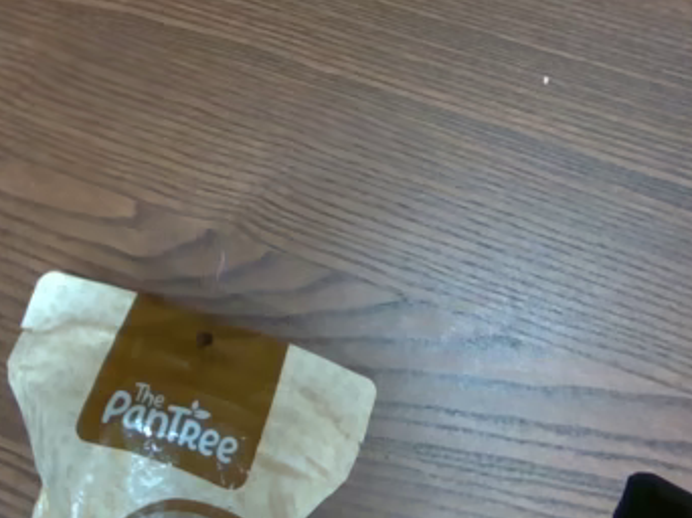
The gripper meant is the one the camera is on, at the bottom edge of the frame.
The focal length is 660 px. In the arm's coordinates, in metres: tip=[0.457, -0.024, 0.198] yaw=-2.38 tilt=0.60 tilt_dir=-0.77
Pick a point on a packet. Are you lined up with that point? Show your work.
Packet: at (197, 421)
Going straight down, the gripper lands at: (304, 415)
Offset right in the picture ≈ -0.042 m
Offset up in the picture ≈ -0.002 m
Picture right, in the arm's axes = (cos(yaw), sin(yaw)) = (cos(-2.38), sin(-2.38)) = (-0.724, -0.690)
Picture up, in the arm's axes = (-sin(yaw), cos(yaw)) = (0.690, -0.724)
Move = offset right · picture right + offset up · picture up = -0.042 · (-0.724, -0.690) + (-0.002) · (0.690, -0.724) = (0.029, 0.030) m
New position = tip + move = (0.457, -0.024) + (0.029, 0.030) = (0.486, 0.006) m
Distance to move = √(0.029² + 0.030²) = 0.042 m
Lined up (within 0.02 m)? 0.042 ≥ 0.02, so no
